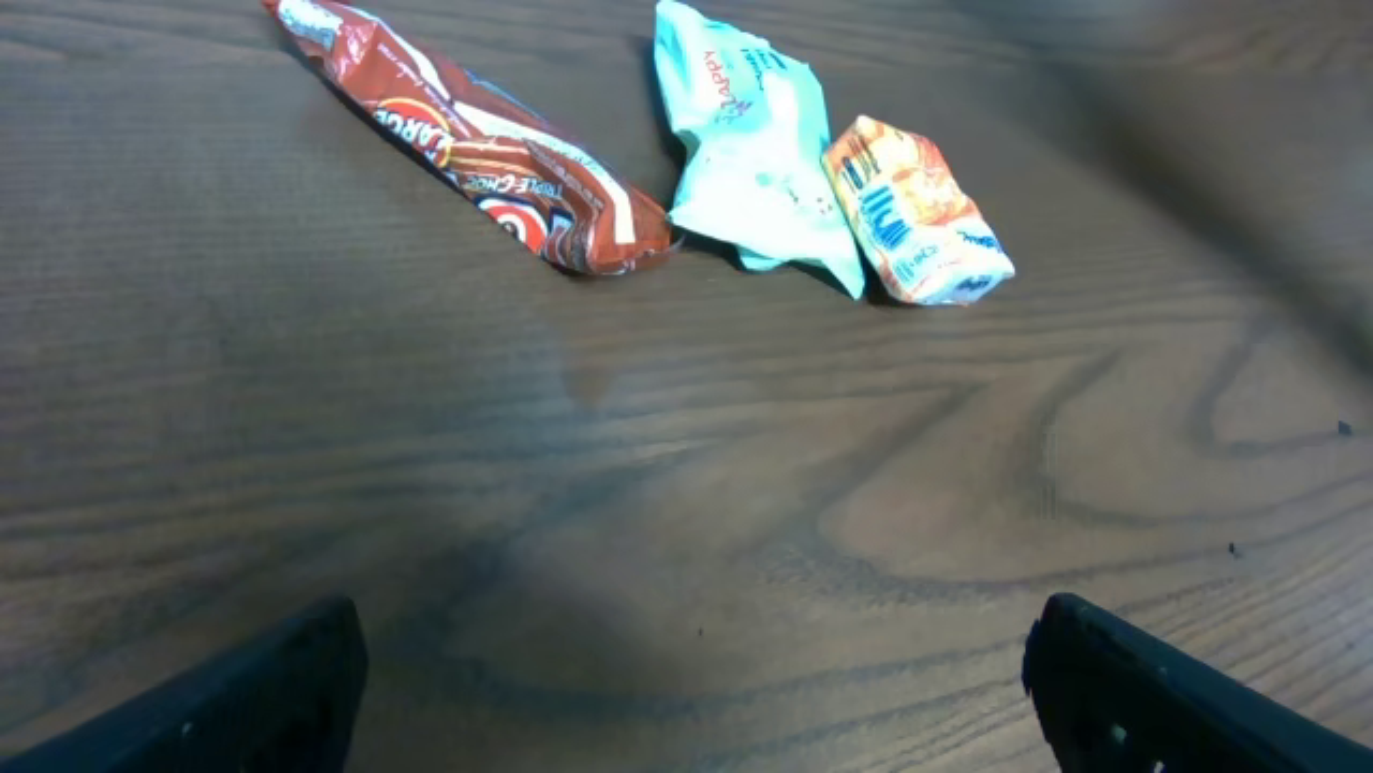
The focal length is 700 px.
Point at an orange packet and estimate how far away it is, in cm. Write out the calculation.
Location: (914, 211)
Endpoints: (851, 124), (966, 303)
Size in the image = √((966 − 851)² + (303 − 124)²) = 213 px
Physical size ≈ 8.2 cm
Depth = focal length × physical size / size in the image = 700 × 8.2 / 213 = 26.9 cm
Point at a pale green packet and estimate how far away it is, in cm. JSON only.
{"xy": [749, 132], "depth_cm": 26.0}
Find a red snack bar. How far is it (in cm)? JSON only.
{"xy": [464, 166], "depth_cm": 22.7}
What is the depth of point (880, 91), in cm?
34.5
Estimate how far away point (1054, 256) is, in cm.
32.4
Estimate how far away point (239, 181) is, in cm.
21.8
